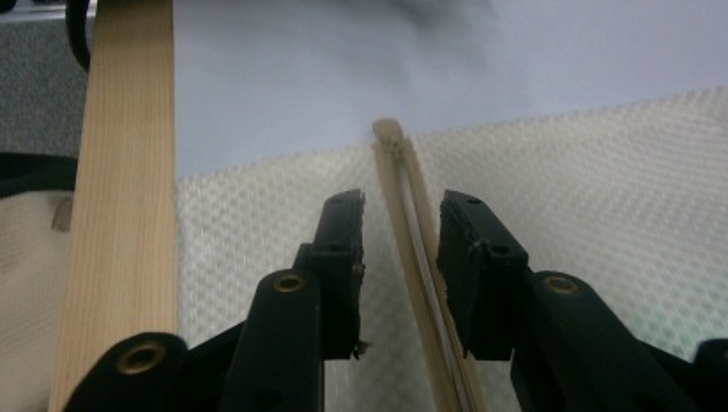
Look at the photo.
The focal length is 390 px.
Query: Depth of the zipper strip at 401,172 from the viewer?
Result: 0.151 m
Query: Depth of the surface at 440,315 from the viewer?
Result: 0.111 m
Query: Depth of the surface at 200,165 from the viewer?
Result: 0.156 m
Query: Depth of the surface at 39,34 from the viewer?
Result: 0.963 m
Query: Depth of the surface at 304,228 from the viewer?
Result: 0.135 m
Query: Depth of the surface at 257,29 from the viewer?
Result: 0.189 m
